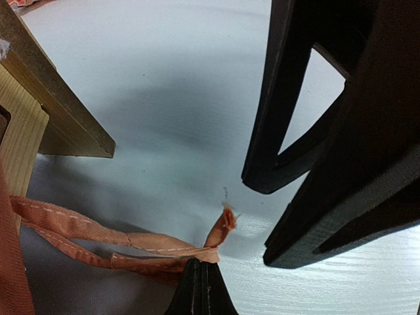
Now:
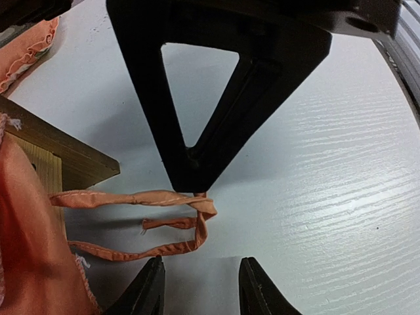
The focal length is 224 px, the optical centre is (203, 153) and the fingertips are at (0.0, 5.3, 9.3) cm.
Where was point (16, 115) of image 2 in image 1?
[8, 34]
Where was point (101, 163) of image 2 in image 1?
[96, 139]
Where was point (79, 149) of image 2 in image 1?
[76, 115]
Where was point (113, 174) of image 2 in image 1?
[103, 156]
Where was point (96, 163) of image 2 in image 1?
[90, 137]
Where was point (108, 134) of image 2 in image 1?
[118, 109]
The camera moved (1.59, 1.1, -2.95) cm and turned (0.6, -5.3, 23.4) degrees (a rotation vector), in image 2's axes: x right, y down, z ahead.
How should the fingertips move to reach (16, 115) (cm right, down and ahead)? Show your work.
Match in image 1: (8, 34)
Lens distortion: too large to triangulate
Depth: about 8.0 cm
Right of the camera: about -9.0 cm
Down from the camera: about -1.8 cm
Offset = (right, down, depth) - fingertips = (-9.0, -1.8, 8.0) - (0.0, 5.3, 9.3) = (-9.0, -7.1, -1.3) cm
Between the fingers? no
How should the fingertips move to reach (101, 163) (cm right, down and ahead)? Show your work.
Match in image 1: (96, 139)
Lens distortion: too large to triangulate
Depth: about 13.6 cm
Right of the camera: about -6.7 cm
Down from the camera: about 0.6 cm
Offset = (right, down, depth) - fingertips = (-6.7, 0.6, 13.6) - (0.0, 5.3, 9.3) = (-6.7, -4.7, 4.3) cm
Between the fingers? no
